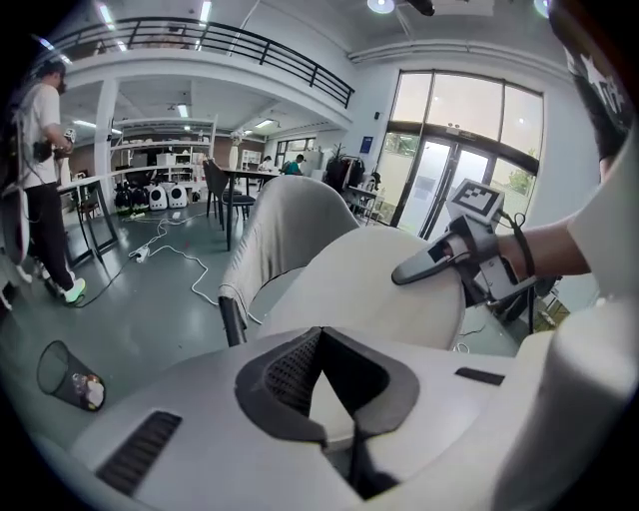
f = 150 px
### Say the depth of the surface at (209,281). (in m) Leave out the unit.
0.92

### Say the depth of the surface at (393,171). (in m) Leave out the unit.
3.20

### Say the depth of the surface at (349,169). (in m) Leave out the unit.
3.33

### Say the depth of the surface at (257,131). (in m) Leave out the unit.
4.47

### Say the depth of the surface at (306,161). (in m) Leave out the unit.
4.24

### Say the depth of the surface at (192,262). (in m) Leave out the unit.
1.03

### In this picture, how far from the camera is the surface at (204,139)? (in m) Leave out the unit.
1.93

